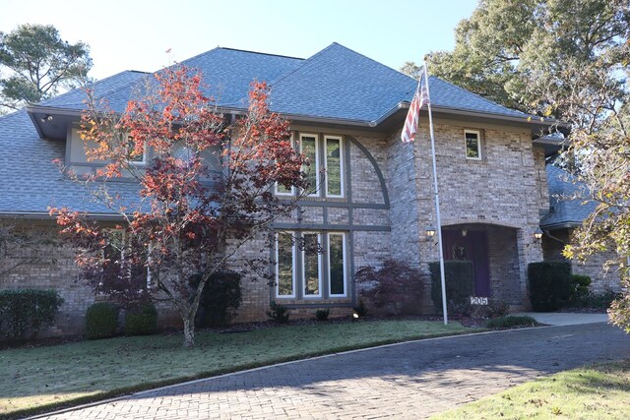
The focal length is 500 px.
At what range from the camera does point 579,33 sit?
25.2 m

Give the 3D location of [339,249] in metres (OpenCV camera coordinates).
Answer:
(0.76, 1.24, 15.89)

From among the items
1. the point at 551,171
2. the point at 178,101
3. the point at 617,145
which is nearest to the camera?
the point at 617,145

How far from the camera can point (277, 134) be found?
1042 cm

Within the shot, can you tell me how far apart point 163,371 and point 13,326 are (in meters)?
5.97

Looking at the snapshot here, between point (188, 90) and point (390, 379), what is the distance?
6956 millimetres

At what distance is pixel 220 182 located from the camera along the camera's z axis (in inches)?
414

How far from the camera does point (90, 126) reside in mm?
14008

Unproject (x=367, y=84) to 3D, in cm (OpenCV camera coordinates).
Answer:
(196, -469, 1880)

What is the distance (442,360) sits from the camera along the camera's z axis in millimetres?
7961

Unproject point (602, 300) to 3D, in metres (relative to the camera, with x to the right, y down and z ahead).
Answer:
(9.04, 2.84, 15.84)

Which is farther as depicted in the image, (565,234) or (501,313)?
(565,234)

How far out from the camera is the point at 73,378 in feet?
25.0

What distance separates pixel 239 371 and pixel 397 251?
9.03 m

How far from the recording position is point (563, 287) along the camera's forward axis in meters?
15.3

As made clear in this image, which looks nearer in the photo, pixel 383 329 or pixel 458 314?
pixel 383 329

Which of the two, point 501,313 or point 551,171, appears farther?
point 551,171

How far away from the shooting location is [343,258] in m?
15.8

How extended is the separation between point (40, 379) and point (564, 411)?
7.19 m

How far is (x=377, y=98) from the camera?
58.0ft

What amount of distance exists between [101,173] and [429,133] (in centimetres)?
982

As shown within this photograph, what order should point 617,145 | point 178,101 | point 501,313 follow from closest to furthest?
1. point 617,145
2. point 178,101
3. point 501,313

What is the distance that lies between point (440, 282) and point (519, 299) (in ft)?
12.3
